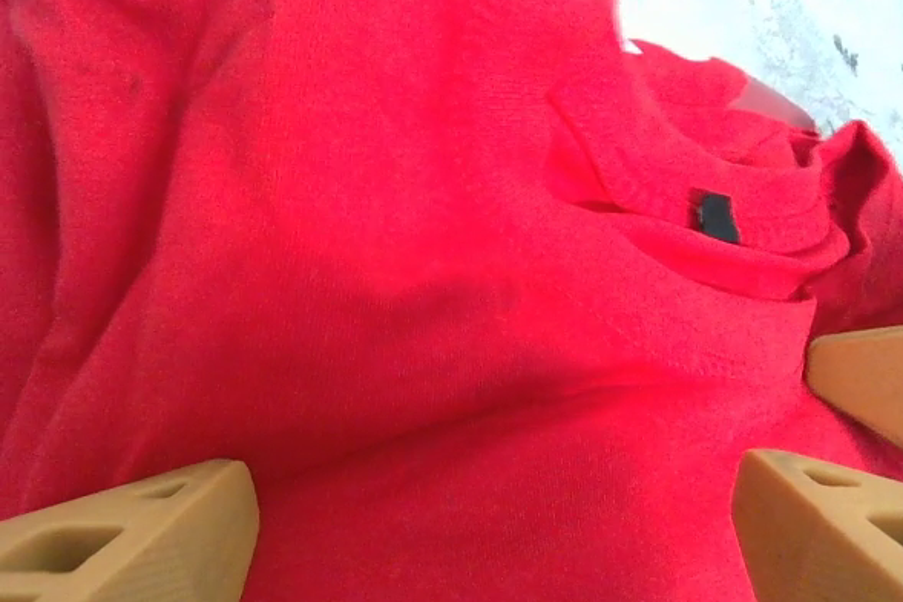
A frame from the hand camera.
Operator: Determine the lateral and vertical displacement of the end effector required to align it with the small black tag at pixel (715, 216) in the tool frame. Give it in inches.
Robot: Right by 2.4 inches, up by 0.5 inches
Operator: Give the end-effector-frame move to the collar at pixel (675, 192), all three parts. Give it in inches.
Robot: Right by 1.9 inches, up by 0.8 inches, forward by 3.0 inches
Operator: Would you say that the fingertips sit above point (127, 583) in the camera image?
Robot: Yes
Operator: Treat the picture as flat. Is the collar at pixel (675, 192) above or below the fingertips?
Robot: Above
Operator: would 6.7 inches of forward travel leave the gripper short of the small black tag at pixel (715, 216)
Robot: No
